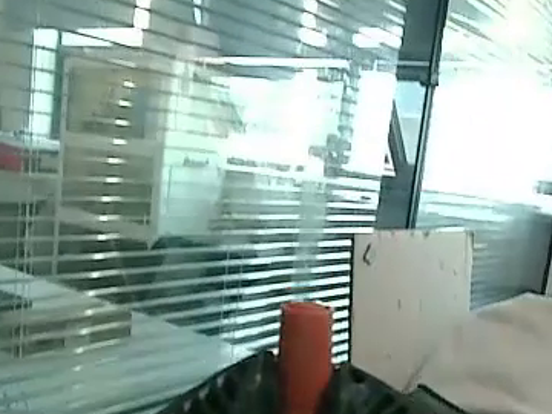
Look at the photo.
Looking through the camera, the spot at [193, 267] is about 36.4 in away.
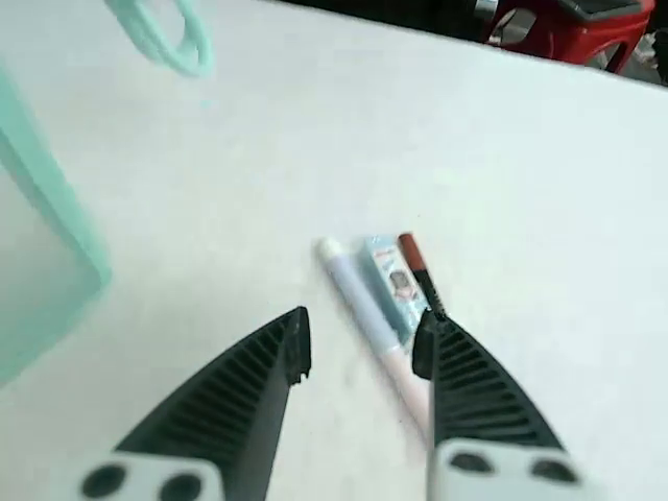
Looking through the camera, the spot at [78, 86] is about 12.0 in away.
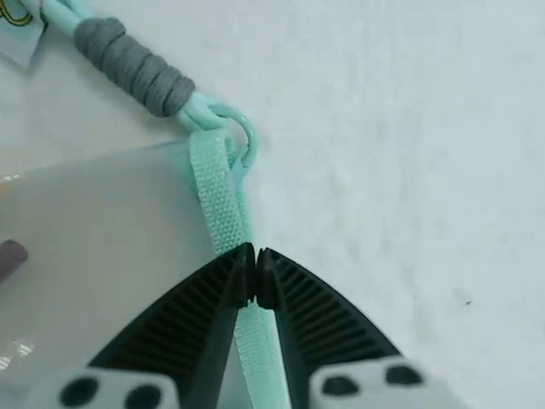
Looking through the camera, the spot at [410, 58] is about 5.2 in away.
